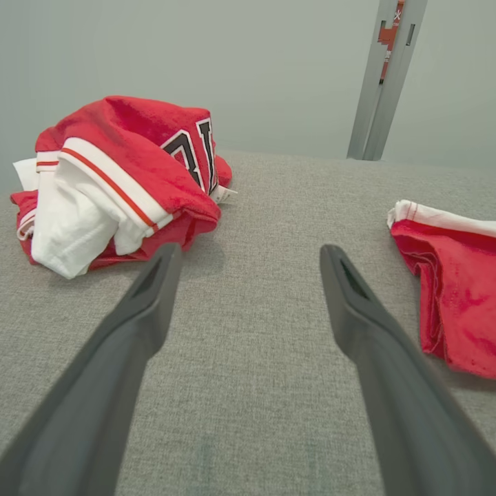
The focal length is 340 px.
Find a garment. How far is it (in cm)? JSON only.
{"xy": [134, 174], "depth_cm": 20.7}
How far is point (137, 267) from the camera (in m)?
0.244
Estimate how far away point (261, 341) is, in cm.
19.8
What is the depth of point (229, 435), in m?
0.161
